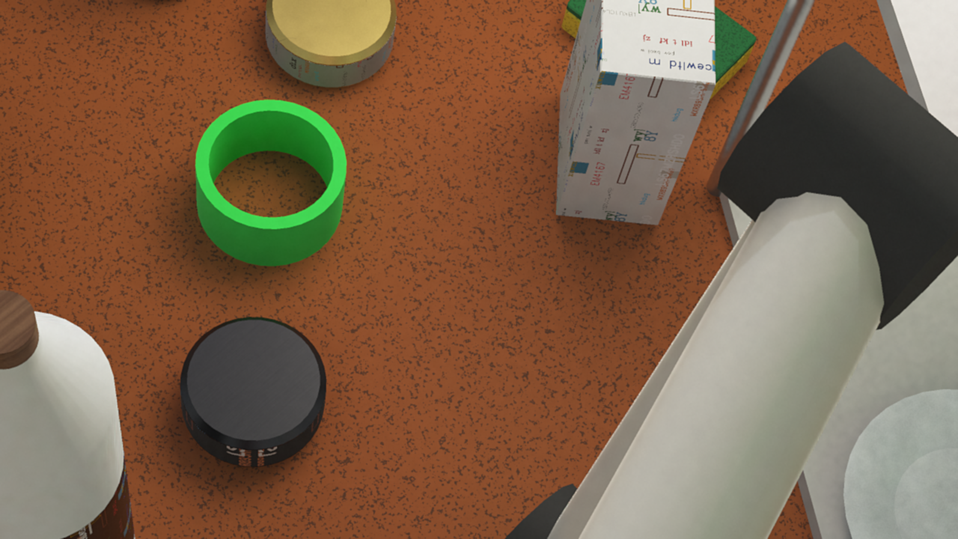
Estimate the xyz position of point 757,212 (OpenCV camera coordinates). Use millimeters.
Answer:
(98, -20, 666)

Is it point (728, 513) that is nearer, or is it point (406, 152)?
point (728, 513)

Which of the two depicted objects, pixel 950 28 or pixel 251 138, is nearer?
pixel 950 28

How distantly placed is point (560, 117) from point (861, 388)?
26.4cm

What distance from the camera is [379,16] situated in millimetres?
1228

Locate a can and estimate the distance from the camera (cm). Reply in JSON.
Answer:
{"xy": [253, 391], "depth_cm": 109.5}

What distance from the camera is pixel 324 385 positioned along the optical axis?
1105 mm

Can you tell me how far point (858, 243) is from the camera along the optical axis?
2.077ft

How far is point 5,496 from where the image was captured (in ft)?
2.812

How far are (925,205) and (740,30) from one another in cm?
65.0

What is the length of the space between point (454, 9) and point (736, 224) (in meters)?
0.244

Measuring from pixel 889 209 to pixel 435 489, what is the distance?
1.751 ft

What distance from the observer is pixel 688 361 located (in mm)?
629

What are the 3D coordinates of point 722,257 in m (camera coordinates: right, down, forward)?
(0.157, -0.008, 1.214)

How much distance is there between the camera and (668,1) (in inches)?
43.15

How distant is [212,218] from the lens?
115.1 cm

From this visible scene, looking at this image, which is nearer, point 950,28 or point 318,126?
point 950,28

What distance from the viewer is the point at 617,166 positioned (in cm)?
115.7
